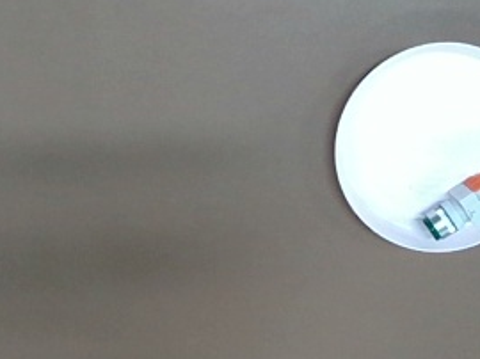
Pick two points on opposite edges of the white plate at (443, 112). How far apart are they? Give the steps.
Actual span: about 18.2 cm
Edge pixels: (442, 43), (442, 251)
Span in the image = 251 - 43 = 208 px
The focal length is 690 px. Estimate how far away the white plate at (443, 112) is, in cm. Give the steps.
Depth = focal length * actual span / span in the image = 690 * 18.2 / 208 = 60.4 cm
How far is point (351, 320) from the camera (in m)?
0.645
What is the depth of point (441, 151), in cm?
61.1
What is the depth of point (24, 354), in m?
0.667
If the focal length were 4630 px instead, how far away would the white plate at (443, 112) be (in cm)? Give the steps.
Depth = focal length * actual span / span in the image = 4630 * 18.2 / 208 = 405.1 cm
